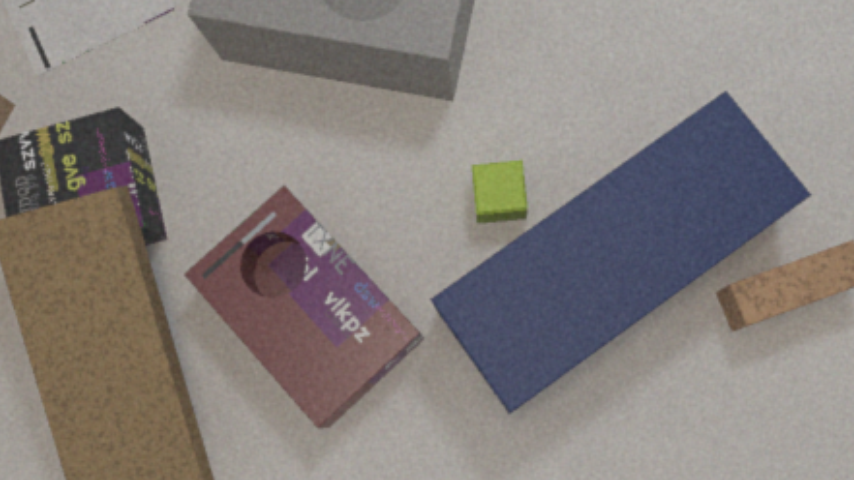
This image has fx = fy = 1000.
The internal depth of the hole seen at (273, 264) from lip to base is 3 centimetres.
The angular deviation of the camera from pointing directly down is 11 deg.
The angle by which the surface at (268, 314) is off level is 0 deg.
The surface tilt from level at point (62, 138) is 0 deg.
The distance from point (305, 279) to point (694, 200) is 19 centimetres.
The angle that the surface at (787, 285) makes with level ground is 0 deg.
